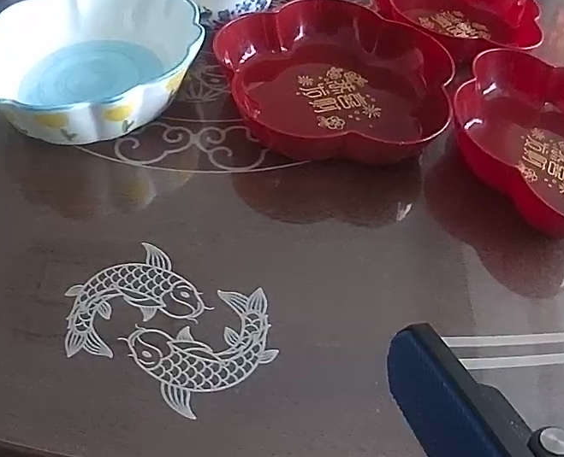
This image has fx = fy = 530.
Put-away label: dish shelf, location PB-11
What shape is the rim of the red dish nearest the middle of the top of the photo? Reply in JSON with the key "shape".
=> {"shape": "flower-like, with rounded lobes"}
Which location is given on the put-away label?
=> PB-11
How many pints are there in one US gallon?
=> There are 8 US pints in one US gallon.
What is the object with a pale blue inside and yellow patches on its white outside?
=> It is a bowl with a wavy rim.
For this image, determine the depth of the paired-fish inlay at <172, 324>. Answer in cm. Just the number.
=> 27.0
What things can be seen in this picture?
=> There are red dishes with gold designs, a white and light blue bowl, part of a blue-and-white dish, a dark brown surface with a fish design, and part of the gripper.
